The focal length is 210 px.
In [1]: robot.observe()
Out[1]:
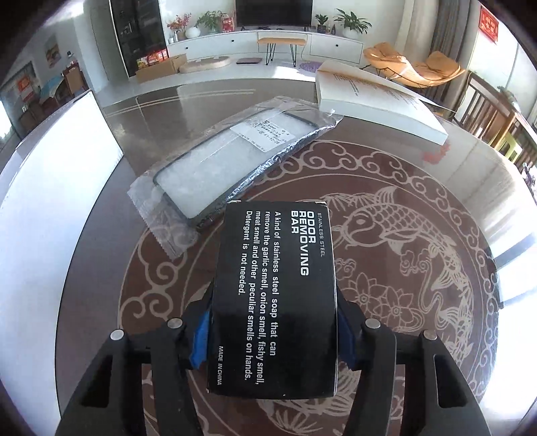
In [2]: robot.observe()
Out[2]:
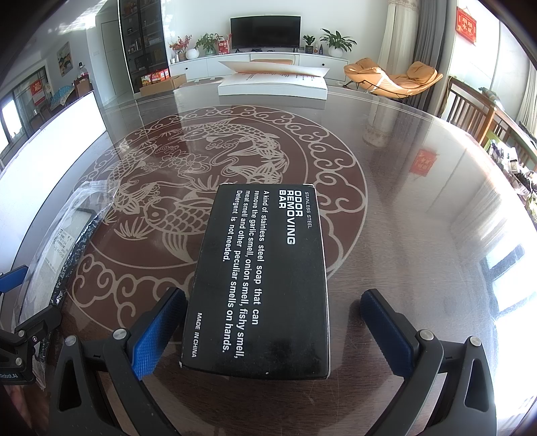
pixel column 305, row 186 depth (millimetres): 118
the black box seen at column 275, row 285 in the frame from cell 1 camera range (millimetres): 84
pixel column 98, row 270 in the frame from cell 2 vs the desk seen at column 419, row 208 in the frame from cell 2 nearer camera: pixel column 98, row 270 in the frame from cell 2
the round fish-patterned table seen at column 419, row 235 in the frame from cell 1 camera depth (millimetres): 134
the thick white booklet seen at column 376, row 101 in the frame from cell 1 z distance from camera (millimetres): 201
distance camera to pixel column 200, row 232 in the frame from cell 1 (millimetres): 134
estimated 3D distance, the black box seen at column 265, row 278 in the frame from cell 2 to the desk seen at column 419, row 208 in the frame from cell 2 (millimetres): 165
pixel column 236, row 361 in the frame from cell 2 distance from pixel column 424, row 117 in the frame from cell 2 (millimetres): 551
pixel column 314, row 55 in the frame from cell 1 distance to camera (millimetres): 1685
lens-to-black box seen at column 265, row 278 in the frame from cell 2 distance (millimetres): 85
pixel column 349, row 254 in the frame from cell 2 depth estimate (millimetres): 131
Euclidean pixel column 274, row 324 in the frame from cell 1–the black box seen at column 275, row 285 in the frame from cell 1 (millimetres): 16
